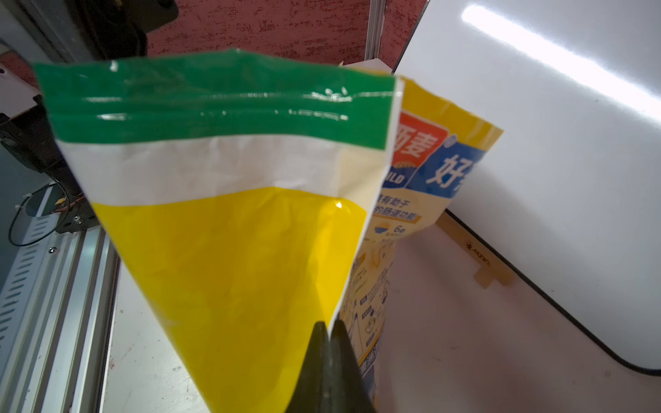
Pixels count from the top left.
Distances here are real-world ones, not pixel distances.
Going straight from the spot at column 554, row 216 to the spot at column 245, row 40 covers 74.4 cm.
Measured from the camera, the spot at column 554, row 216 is 24.9 cm away.
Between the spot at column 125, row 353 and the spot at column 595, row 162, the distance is 55.0 cm.
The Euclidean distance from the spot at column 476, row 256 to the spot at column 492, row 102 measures 17.8 cm.
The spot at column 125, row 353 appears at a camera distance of 28.1 cm.
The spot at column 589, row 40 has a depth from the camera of 22.1 cm.
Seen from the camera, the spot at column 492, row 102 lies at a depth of 28.1 cm.
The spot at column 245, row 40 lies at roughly 63.5 cm from the camera.
